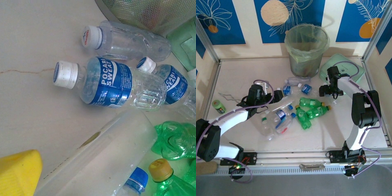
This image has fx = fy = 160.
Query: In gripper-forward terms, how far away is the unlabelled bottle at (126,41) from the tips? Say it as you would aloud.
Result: twenty centimetres
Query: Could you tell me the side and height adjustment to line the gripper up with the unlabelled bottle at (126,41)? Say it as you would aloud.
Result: right one centimetre and up four centimetres
